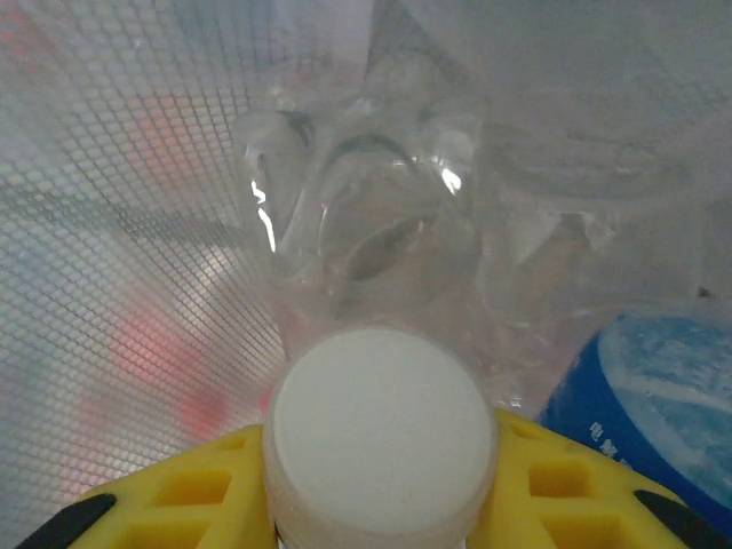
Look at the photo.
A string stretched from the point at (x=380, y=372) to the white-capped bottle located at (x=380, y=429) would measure 0.4 in.
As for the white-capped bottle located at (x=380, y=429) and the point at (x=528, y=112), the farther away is the point at (x=528, y=112).
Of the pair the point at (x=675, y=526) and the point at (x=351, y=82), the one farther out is the point at (x=351, y=82).
